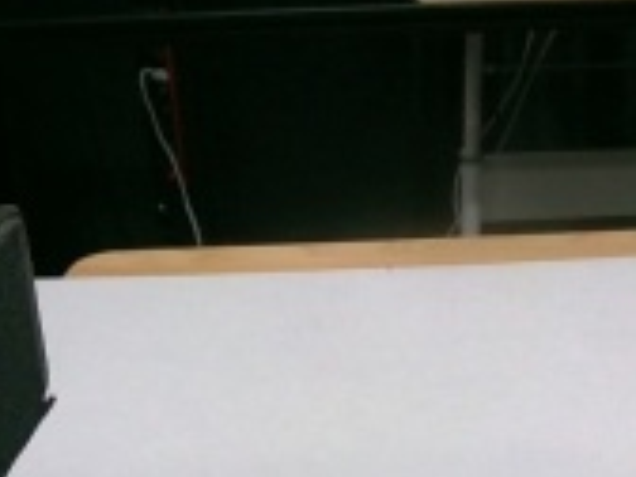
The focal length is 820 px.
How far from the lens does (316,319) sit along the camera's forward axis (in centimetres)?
40.4

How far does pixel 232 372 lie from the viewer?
1.178 ft

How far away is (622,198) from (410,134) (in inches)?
21.63

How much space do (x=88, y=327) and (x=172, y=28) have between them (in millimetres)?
793

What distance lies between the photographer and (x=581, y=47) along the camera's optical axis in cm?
203.8

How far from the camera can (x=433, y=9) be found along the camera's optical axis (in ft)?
3.81

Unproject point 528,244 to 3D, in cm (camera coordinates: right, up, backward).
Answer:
(13.2, -0.4, -51.0)

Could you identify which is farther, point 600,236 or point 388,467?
point 600,236

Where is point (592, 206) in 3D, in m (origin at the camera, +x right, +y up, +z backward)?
(0.621, 0.072, -1.836)

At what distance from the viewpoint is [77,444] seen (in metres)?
0.31

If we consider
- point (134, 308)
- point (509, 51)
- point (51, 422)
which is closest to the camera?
point (51, 422)

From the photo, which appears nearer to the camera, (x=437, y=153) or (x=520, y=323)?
(x=520, y=323)

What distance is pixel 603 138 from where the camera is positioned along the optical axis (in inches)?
82.30

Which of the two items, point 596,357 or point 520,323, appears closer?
point 596,357

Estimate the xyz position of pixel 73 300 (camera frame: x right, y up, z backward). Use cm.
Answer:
(-13.2, -3.4, -45.2)

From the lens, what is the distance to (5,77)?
152.6 cm

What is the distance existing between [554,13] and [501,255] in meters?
0.76

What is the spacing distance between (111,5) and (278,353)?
1273mm

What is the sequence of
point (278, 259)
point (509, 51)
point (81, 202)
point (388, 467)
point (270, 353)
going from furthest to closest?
point (509, 51) > point (81, 202) > point (278, 259) > point (270, 353) > point (388, 467)

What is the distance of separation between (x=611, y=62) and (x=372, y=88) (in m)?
0.60

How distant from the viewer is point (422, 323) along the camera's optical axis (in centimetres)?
39.3

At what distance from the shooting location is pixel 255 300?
0.43m

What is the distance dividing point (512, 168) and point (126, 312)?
1530mm
